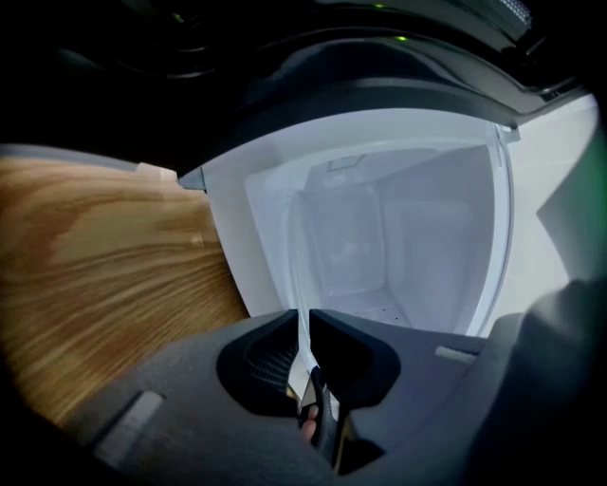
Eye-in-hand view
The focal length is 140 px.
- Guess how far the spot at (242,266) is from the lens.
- I'd say 8.5 centimetres.
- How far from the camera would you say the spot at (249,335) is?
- 6.4 centimetres, roughly.
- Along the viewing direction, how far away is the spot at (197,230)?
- About 8.3 centimetres.
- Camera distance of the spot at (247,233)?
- Roughly 8.0 centimetres.
